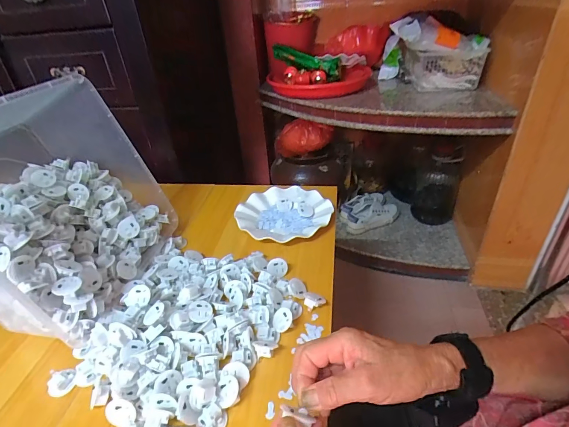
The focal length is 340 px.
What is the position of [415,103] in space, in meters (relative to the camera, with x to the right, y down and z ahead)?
(0.386, -0.324, 1.001)

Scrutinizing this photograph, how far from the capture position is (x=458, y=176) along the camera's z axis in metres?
1.234

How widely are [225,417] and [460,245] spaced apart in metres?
1.128

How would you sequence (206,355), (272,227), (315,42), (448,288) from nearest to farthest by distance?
(206,355)
(272,227)
(448,288)
(315,42)

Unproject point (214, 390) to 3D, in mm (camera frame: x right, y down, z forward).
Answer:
(-77, 196, 373)

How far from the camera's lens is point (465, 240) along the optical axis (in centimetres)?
126.0

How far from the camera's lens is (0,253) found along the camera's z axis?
42.0 centimetres

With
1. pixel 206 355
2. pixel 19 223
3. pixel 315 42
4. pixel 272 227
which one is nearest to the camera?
pixel 206 355

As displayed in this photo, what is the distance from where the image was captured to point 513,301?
1075 millimetres

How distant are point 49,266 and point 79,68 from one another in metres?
0.586

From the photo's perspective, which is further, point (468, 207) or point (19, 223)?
point (468, 207)

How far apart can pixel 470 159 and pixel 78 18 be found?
120.7cm

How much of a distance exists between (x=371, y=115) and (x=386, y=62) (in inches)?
13.05

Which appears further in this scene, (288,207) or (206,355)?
(288,207)

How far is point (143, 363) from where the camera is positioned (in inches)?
15.91

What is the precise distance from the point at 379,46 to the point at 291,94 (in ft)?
1.239

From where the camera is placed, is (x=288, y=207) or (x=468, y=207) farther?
(x=468, y=207)

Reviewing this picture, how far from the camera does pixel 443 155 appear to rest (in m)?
1.246

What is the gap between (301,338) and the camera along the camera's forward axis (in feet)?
1.471

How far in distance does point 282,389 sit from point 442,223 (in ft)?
3.714

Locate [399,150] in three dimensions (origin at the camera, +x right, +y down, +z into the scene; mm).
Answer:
(491, -272, 1450)

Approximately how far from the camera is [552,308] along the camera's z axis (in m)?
1.121

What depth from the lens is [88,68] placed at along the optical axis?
0.805m
